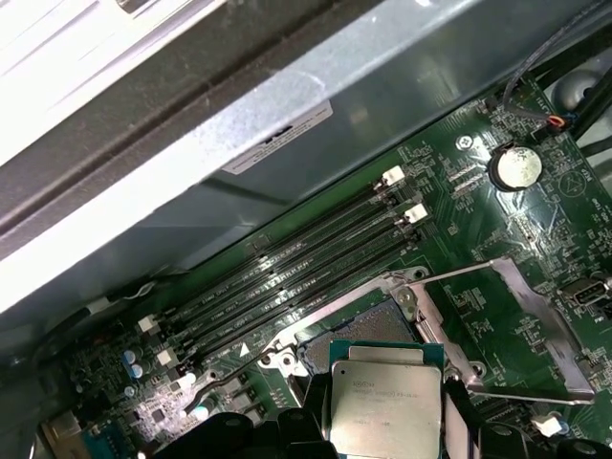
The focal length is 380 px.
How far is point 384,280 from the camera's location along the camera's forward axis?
0.195 m

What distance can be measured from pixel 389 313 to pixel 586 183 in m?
0.114

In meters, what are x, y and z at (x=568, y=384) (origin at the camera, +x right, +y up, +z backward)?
(0.097, -0.055, -0.138)

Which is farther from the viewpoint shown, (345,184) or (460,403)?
(345,184)

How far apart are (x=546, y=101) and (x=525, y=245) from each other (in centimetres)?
7.0

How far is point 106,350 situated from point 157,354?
4.7 cm

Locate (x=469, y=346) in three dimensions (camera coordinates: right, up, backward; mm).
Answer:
(84, -56, -192)

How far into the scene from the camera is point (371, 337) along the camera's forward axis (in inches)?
7.72

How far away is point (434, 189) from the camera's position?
7.53 inches

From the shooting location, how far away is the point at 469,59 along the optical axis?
12.2 centimetres

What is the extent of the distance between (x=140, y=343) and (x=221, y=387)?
5.5 centimetres

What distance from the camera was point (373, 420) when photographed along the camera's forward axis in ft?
0.463

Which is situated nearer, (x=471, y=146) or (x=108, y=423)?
(x=471, y=146)

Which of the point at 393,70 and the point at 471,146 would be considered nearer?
the point at 393,70

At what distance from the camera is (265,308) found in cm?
20.6

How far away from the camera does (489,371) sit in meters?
0.191

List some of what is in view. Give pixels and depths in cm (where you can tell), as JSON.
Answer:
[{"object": "coin battery", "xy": [515, 165], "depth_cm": 17.9}, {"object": "cpu cover", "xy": [550, 335]}, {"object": "case wall", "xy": [240, 125], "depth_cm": 5.2}, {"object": "thin wire lever", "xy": [229, 379]}]

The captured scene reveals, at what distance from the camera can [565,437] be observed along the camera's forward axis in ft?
0.599
